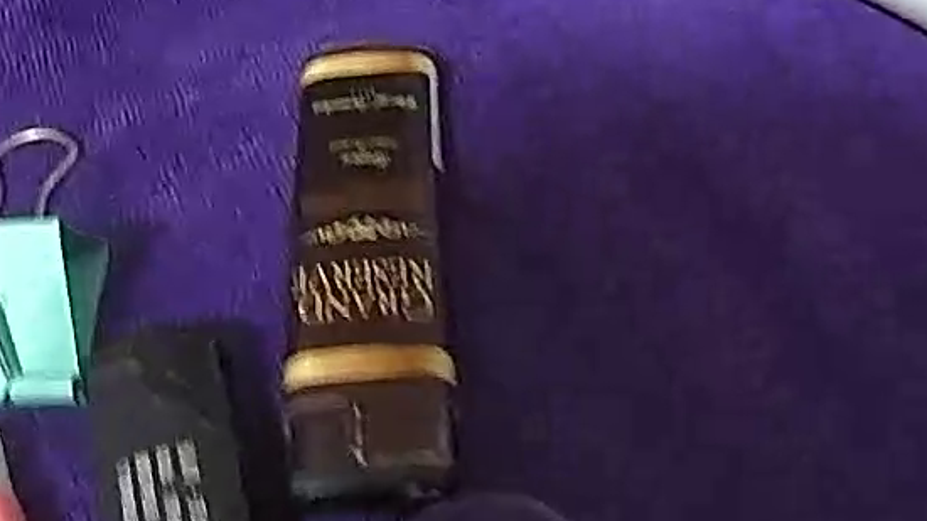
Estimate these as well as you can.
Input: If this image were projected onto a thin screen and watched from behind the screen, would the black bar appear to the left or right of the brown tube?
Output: Right
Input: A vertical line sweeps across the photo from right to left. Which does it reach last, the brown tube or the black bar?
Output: The black bar
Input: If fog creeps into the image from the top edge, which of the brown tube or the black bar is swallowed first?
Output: The brown tube
